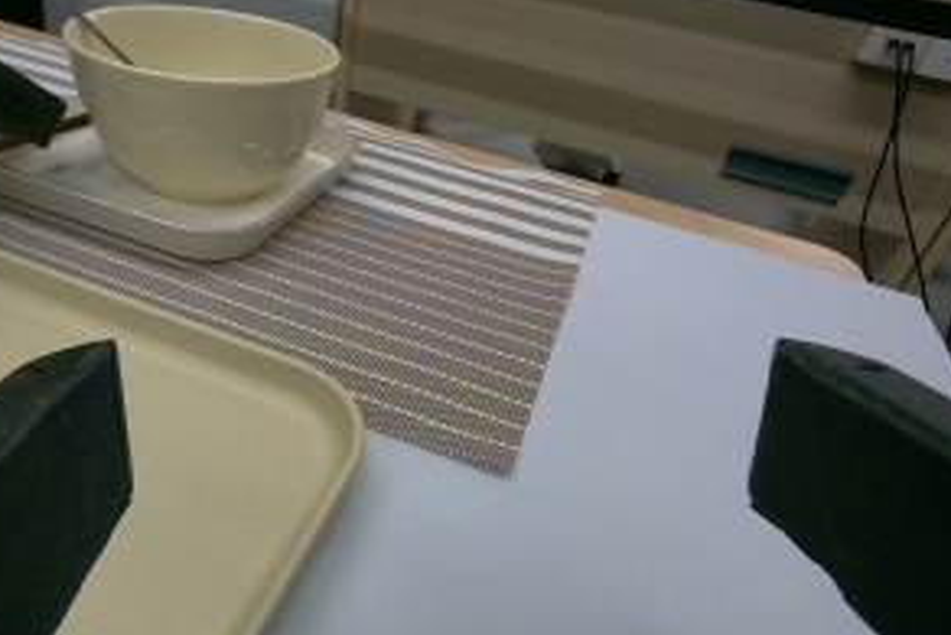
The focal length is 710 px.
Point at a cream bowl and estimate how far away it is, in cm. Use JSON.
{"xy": [206, 112], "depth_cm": 27.9}
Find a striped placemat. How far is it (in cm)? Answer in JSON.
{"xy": [408, 288], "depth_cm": 29.8}
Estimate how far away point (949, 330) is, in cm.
137.3
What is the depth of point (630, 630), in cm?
17.7
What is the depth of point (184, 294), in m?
0.270
